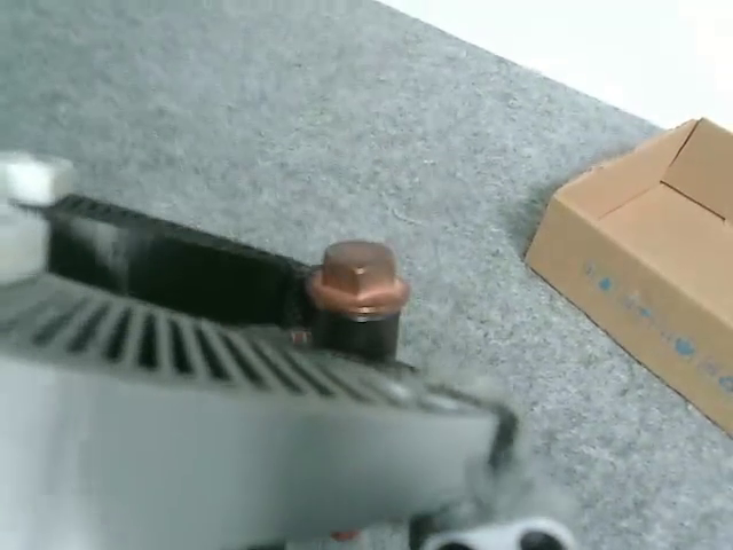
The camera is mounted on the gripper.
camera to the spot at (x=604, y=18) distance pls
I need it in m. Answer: around 0.401m
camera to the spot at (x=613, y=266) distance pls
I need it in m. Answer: around 0.246m
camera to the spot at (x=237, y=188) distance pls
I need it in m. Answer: around 0.311m
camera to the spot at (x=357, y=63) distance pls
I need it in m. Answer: around 0.431m
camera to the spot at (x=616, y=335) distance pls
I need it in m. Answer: around 0.262m
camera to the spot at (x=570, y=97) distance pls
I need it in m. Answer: around 0.431m
